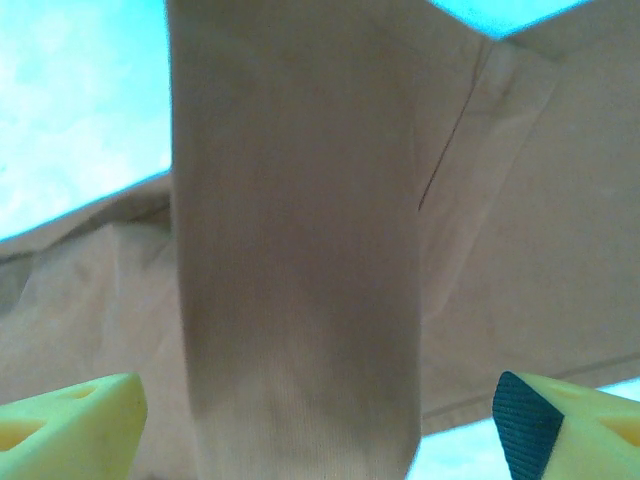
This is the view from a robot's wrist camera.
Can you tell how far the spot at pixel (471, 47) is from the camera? Around 7.3 inches
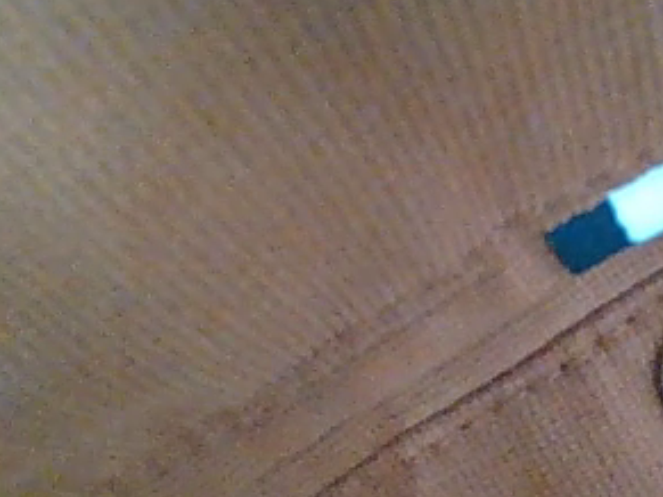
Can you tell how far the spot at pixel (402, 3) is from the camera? Around 2.3 inches
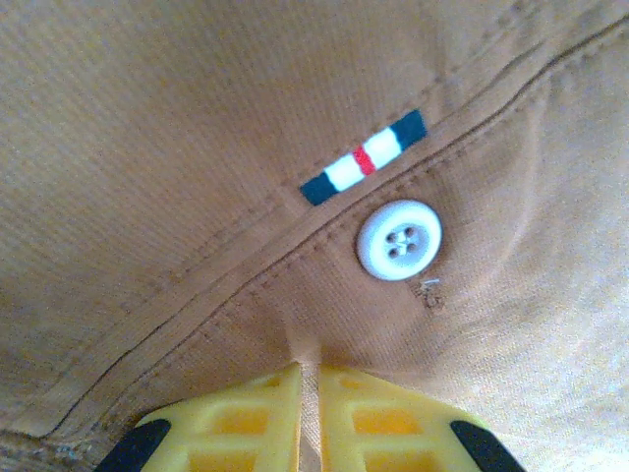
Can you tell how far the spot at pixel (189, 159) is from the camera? Around 2.5 inches
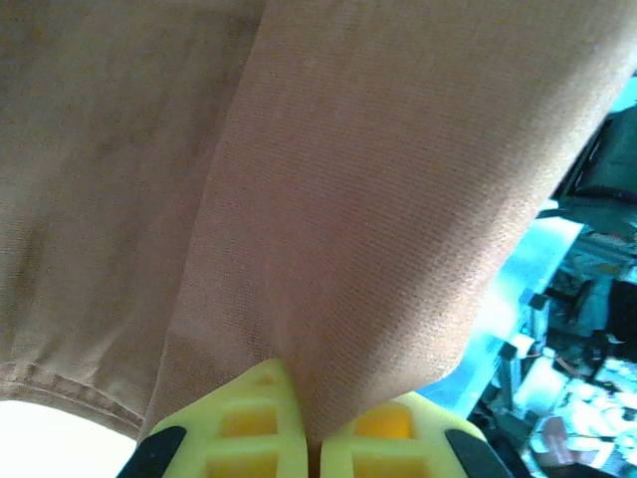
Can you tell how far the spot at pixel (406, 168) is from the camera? Around 2.9 inches
